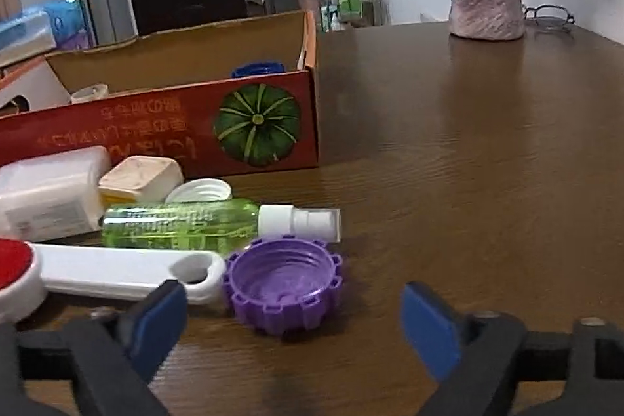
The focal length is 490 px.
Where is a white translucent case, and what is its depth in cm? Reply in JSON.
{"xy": [42, 197], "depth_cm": 28.2}
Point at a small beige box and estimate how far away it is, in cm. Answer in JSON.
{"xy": [140, 180], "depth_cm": 28.9}
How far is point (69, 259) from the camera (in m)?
0.237
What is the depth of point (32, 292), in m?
0.226
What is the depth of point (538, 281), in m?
0.216
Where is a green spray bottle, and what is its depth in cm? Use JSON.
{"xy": [189, 223], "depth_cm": 24.8}
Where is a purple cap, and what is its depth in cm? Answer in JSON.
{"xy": [284, 282], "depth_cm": 22.2}
